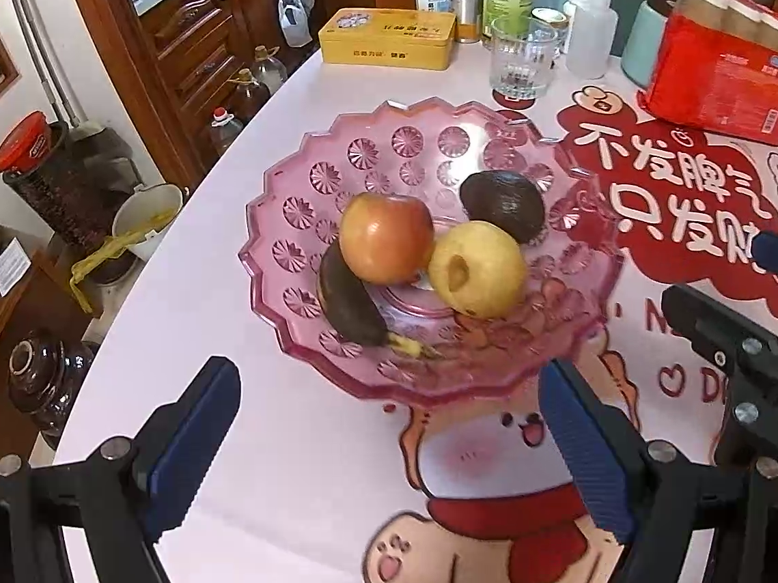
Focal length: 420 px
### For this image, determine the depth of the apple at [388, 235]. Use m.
0.268 m

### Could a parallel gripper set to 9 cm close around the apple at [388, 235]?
yes

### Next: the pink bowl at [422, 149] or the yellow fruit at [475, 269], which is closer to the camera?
the yellow fruit

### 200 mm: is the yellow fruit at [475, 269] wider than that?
no

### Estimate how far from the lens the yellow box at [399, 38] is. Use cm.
50.6 cm

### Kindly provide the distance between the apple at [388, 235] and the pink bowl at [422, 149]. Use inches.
5.7 in

